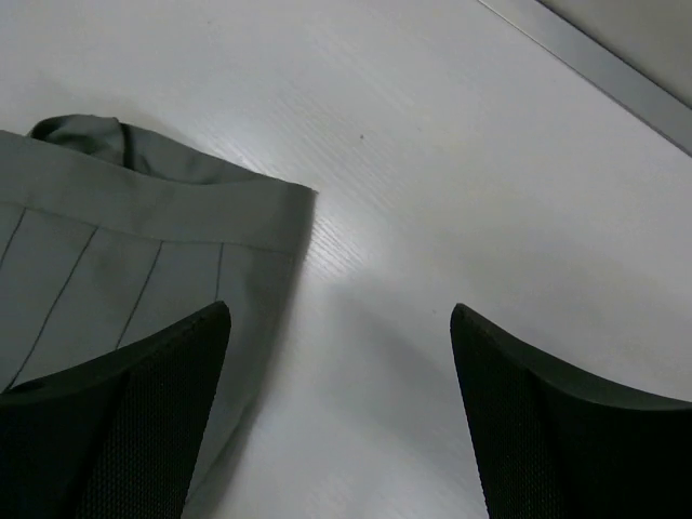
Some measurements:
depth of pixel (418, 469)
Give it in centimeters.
25.1 cm

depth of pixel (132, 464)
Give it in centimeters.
8.5 cm

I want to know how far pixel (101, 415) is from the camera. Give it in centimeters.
7.4 cm

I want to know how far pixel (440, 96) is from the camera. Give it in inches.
9.8 in

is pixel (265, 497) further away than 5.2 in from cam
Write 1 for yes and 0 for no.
1

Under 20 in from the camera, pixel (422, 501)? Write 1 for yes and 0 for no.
1

